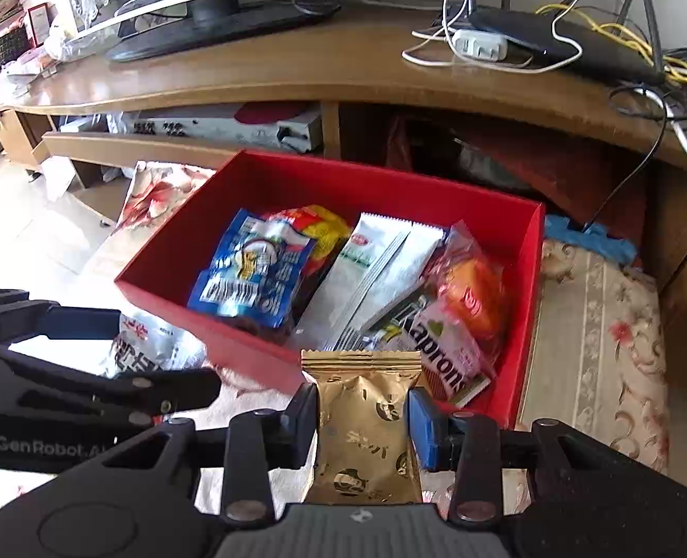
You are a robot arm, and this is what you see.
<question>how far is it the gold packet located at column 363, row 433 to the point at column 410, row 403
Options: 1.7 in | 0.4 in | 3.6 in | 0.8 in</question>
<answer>0.8 in</answer>
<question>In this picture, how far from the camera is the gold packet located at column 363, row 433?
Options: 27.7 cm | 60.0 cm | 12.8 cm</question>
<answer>12.8 cm</answer>
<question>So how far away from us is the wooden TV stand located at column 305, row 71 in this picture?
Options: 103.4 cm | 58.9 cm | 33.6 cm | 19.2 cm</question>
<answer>33.6 cm</answer>
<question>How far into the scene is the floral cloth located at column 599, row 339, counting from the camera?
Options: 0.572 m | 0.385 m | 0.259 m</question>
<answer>0.259 m</answer>
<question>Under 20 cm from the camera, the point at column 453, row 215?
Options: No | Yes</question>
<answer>No</answer>
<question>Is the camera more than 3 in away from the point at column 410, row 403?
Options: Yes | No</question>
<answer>Yes</answer>
